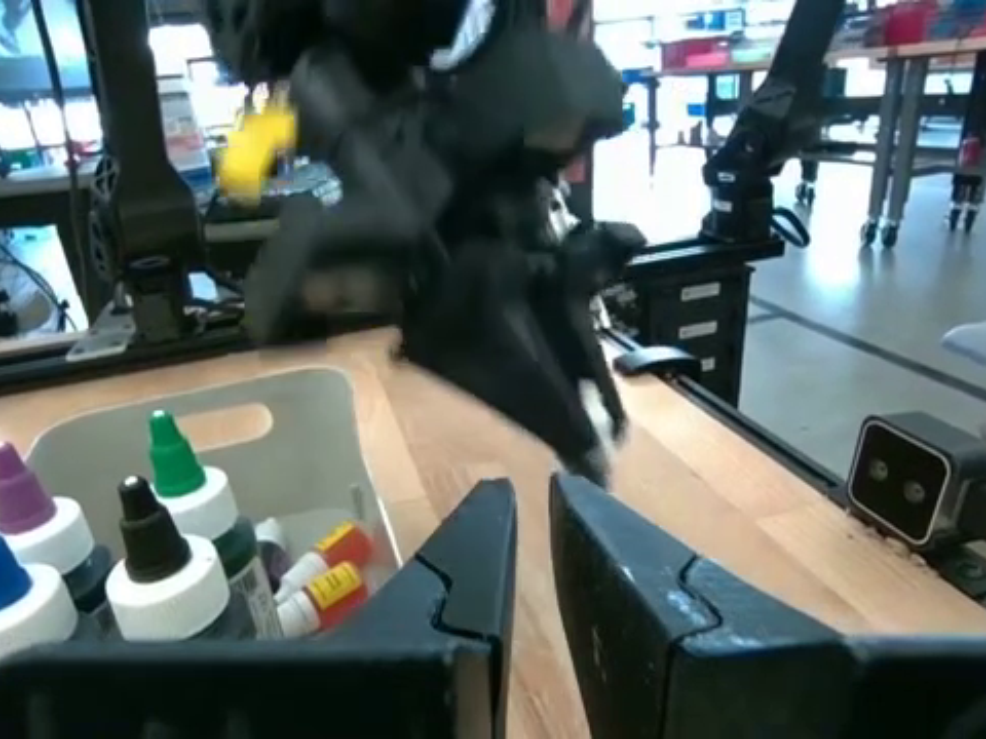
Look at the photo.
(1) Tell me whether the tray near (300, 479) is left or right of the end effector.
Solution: left
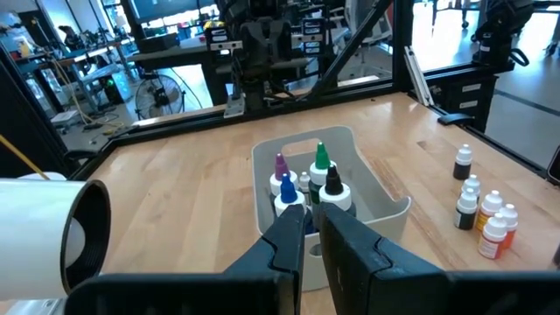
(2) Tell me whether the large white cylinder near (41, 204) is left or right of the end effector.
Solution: left
